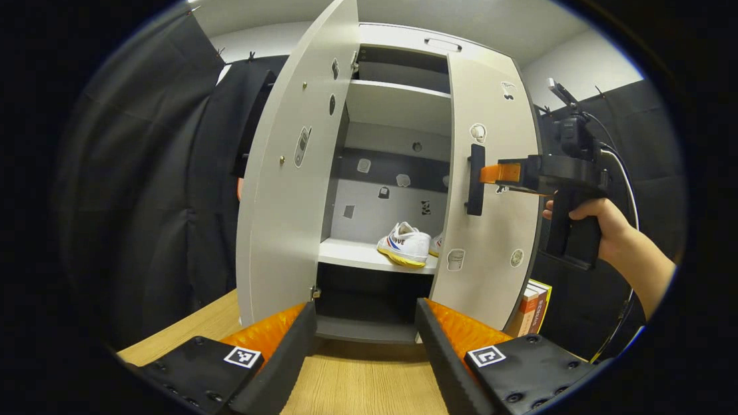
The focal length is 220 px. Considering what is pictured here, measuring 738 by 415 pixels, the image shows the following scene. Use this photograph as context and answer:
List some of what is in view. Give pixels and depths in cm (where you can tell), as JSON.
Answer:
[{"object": "cabinet shelf", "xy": [354, 255], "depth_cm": 41.8}, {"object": "bench", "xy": [354, 390]}]

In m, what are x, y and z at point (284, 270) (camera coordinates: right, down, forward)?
(-0.089, 0.076, 0.202)

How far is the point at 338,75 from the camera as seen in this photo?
282 mm

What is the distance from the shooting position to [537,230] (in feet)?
1.099

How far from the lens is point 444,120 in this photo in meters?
0.531

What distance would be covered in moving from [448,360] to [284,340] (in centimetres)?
8.4

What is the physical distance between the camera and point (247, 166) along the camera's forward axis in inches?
5.11

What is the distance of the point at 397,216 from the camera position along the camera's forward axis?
636 mm

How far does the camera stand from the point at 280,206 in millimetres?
176

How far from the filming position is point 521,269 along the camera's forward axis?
33.8 cm

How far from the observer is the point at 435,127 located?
0.589 meters

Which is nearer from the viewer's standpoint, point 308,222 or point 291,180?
point 291,180

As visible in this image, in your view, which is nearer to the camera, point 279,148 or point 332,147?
point 279,148

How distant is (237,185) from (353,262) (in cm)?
75.2

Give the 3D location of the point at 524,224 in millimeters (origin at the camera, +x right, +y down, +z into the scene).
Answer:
(306, 38, 337)

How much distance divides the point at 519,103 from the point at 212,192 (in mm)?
1160

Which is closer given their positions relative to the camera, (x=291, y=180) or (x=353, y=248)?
(x=291, y=180)

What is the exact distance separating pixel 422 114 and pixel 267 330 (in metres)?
0.605
